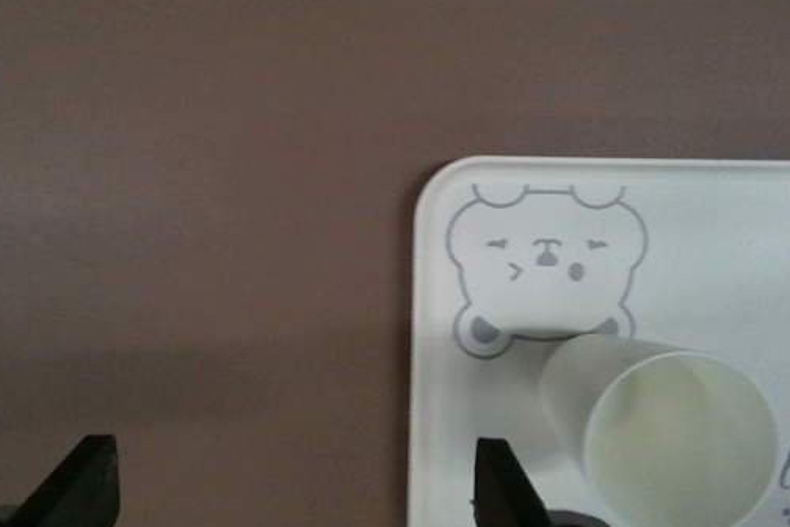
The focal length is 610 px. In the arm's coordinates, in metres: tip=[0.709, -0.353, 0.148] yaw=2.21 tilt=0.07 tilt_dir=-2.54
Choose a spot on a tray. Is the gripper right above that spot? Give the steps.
Tray: at (703, 256)
Where the gripper would land: (314, 354)
Gap right in the image ≈ 0.201 m
Gap up in the image ≈ 0.047 m
Image right, in the arm's axes = (cos(yaw), sin(yaw)) = (cos(2.21), sin(2.21)) = (-0.597, 0.803)
Image up, in the arm's axes = (-sin(yaw), cos(yaw)) = (-0.803, -0.597)
Move = gap right * image right + gap up * image up = 0.201 * (-0.597, 0.803) + 0.047 * (-0.803, -0.597) = (-0.158, 0.133) m
New position = tip + move = (0.709, -0.353) + (-0.158, 0.133) = (0.551, -0.220) m
Length of the move = sqrt((-0.158)^2 + 0.133^2) = 0.207 m
Lined up (within 0.02 m)? 0.207 >= 0.02, so no
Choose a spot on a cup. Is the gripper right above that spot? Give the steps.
Cup: at (668, 430)
Where the gripper would land: (314, 354)
Gap right in the image ≈ 0.182 m
Gap up in the image ≈ -0.042 m
Image right, in the arm's axes = (cos(yaw), sin(yaw)) = (cos(2.21), sin(2.21)) = (-0.597, 0.803)
Image up, in the arm's axes = (-sin(yaw), cos(yaw)) = (-0.803, -0.597)
Move = gap right * image right + gap up * image up = 0.182 * (-0.597, 0.803) + (-0.042) * (-0.803, -0.597) = (-0.075, 0.171) m
New position = tip + move = (0.709, -0.353) + (-0.075, 0.171) = (0.634, -0.182) m
Length of the move = sqrt((-0.075)^2 + 0.171^2) = 0.187 m
Lined up (within 0.02 m)? 0.187 >= 0.02, so no
